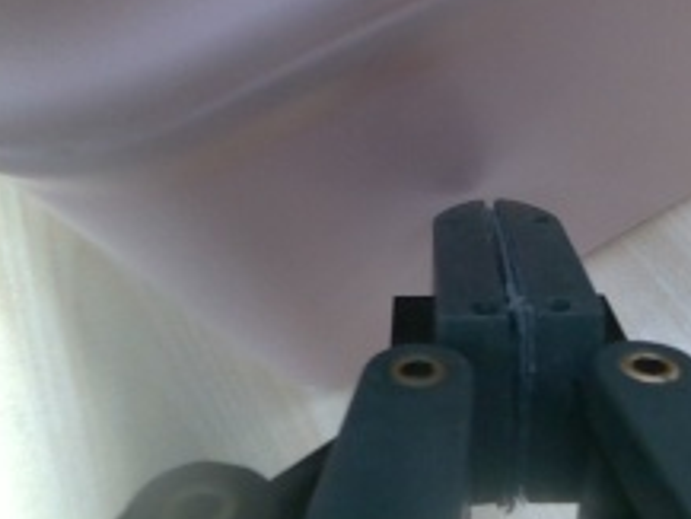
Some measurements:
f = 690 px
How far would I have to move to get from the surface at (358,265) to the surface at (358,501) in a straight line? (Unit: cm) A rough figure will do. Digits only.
5
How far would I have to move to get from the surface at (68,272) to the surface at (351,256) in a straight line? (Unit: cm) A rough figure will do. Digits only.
13
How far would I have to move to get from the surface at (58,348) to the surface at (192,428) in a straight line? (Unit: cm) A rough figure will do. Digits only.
4
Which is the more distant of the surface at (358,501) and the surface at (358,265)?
surface at (358,265)
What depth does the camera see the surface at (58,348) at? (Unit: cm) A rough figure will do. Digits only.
20
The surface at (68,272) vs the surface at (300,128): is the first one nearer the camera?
no
